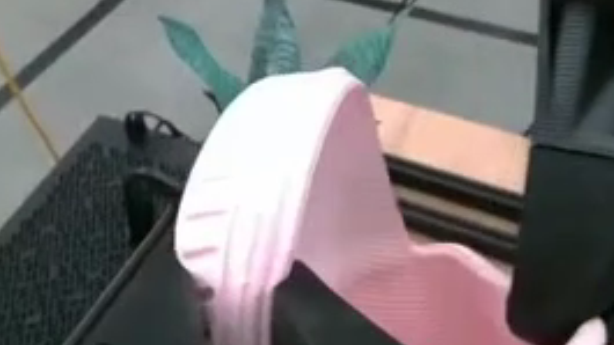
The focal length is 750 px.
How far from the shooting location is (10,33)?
251.3cm

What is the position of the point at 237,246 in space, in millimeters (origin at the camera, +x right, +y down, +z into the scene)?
(-10, 10, 100)

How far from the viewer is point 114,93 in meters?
2.29

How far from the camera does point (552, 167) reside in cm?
16.2

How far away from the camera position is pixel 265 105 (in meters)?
0.12

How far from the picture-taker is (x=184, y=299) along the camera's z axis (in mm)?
89

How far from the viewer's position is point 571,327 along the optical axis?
0.500 feet

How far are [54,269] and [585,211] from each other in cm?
89.2

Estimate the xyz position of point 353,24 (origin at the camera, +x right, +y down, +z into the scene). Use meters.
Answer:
(0.149, -0.520, 2.681)

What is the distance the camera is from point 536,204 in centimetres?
16.2

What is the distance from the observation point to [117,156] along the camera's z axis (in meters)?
1.11

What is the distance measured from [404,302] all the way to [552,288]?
0.03 meters

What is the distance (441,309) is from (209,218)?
79 millimetres

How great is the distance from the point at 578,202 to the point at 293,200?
0.250 ft

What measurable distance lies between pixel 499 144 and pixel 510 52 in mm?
1843

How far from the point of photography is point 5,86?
225.4cm

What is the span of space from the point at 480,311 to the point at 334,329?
0.09 meters

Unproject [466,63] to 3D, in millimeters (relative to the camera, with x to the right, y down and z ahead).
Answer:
(497, -352, 2525)
